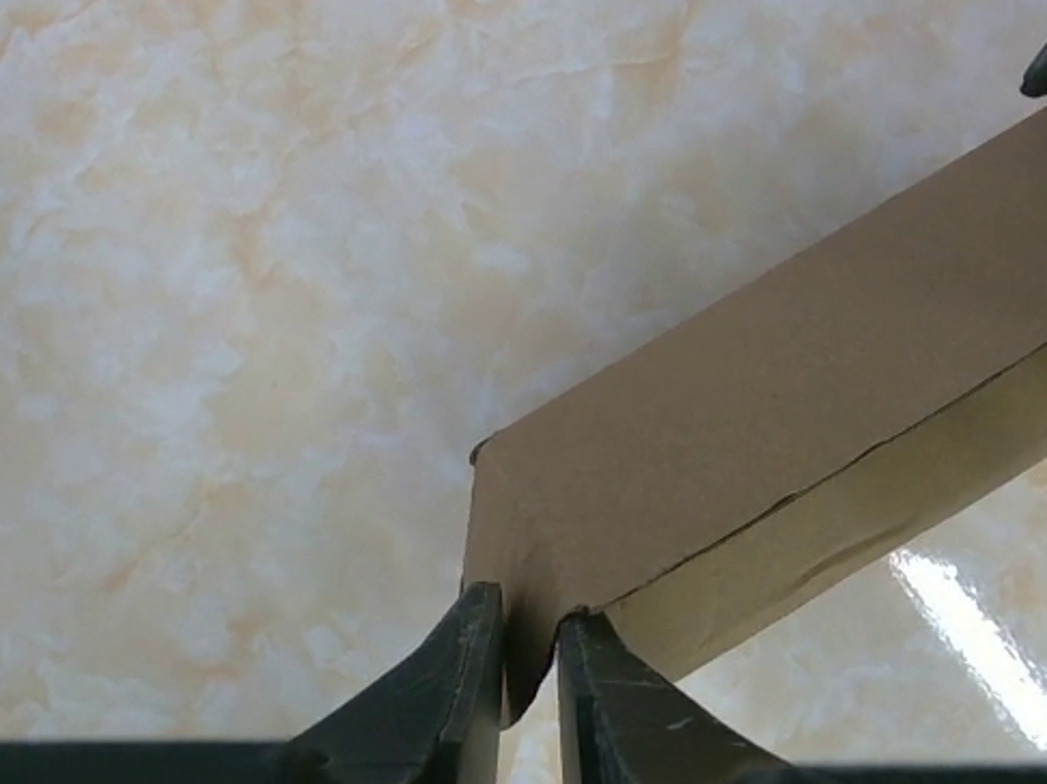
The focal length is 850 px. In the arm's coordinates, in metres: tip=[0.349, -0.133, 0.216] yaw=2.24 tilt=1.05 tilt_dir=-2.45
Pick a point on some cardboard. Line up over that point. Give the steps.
Cardboard: pixel (852, 397)
Where the gripper would land: (556, 627)
Offset right in the image ≈ 0.057 m
Offset up in the image ≈ 0.034 m
Image right, in the arm's axes = (cos(yaw), sin(yaw)) = (cos(2.24), sin(2.24)) = (-0.620, 0.784)
Image up, in the arm's axes = (-sin(yaw), cos(yaw)) = (-0.784, -0.620)
Move = offset right × image right + offset up × image up = 0.057 × (-0.620, 0.784) + 0.034 × (-0.784, -0.620) = (-0.062, 0.024) m
Goal = tip + move = (0.349, -0.133) + (-0.062, 0.024) = (0.287, -0.109) m
Distance to move = √((-0.062)² + 0.024²) = 0.066 m
Already lined up (within 0.02 m)? 0.066 ≥ 0.02, so no
